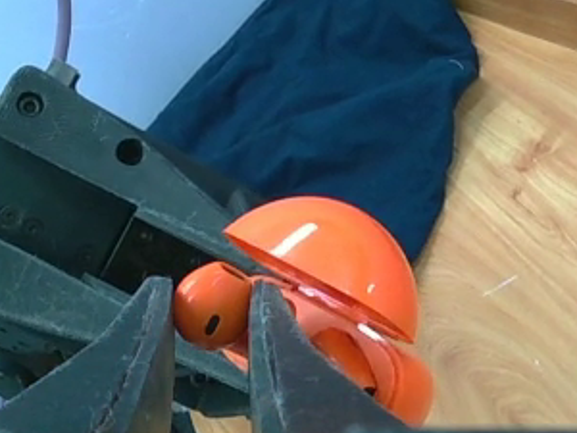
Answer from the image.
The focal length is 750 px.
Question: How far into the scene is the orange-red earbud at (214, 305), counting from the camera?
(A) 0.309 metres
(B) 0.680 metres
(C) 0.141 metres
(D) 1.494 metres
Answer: C

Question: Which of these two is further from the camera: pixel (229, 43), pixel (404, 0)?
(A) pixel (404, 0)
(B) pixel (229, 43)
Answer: B

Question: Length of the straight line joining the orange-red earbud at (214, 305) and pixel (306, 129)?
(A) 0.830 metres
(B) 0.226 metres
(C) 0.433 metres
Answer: C

